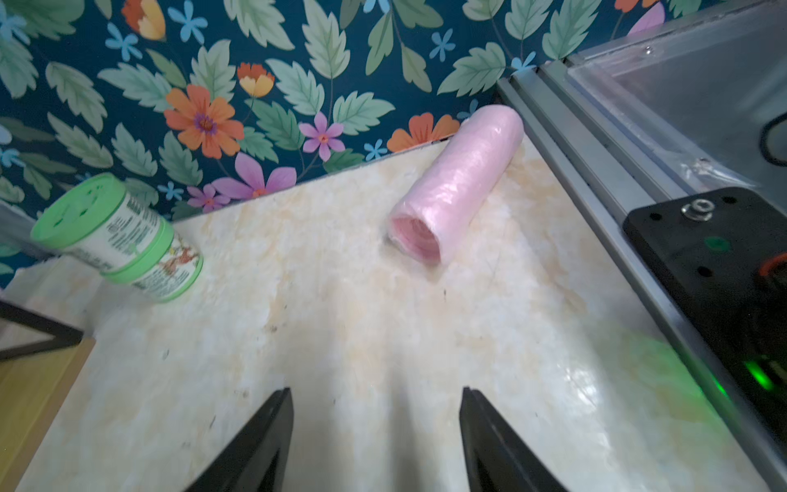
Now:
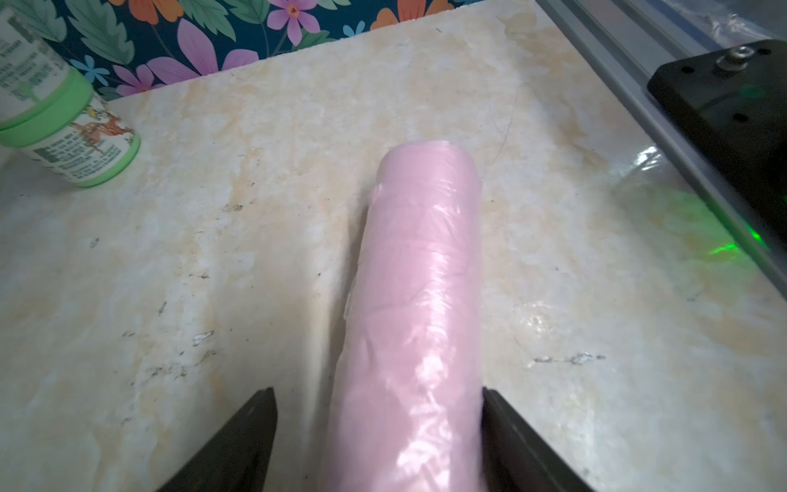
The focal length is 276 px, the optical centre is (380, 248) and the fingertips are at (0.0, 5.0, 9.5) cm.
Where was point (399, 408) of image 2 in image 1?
out of view
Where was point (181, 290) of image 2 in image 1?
[227, 406]
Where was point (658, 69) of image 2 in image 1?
[629, 215]
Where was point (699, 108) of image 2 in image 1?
[667, 258]
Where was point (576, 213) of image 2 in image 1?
[555, 357]
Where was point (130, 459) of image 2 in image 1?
out of view
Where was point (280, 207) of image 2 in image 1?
[306, 331]
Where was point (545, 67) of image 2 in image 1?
[531, 201]
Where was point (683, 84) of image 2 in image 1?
[651, 231]
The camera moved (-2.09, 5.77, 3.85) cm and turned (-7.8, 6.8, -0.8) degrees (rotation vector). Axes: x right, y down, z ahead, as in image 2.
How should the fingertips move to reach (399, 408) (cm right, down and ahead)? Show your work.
Same point in image 1: out of view, so can't triangulate
Depth ~ 7.3 cm
Right of the camera ~ 0.5 cm
Down from the camera ~ 4.0 cm
From the fingertips = (right, down, depth) - fingertips = (0.5, 4.0, 7.3) - (0.0, 5.0, 9.5) = (0.5, -1.0, -2.2) cm
Would the fingertips close on that exact spot? no
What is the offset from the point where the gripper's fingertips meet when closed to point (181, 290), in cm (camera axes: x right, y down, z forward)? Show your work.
Same point in image 1: (227, 406)
Lens distortion: small, but non-square pixels can throw off triangulation
Depth ~ 16.4 cm
Right of the camera = (x - centre x) * depth / focal length = (181 - 380) * 16.4 / 276 = -11.8 cm
Down from the camera = (y - centre y) * depth / focal length = (290 - 248) * 16.4 / 276 = 2.5 cm
From the fingertips = (right, down, depth) - fingertips = (-11.8, 2.5, 16.4) - (0.0, 5.0, 9.5) = (-11.8, -2.5, 6.9) cm
Would the fingertips close on that exact spot? no
